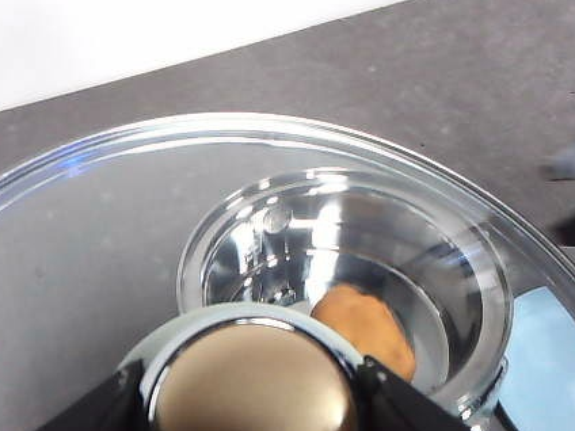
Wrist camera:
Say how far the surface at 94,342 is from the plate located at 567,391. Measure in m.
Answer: 0.411m
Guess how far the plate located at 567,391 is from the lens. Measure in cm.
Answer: 52.8cm
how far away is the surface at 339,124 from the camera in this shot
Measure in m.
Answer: 0.783m
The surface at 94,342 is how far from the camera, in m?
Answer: 0.542m
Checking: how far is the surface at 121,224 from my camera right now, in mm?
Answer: 556mm
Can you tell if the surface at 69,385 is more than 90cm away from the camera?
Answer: No
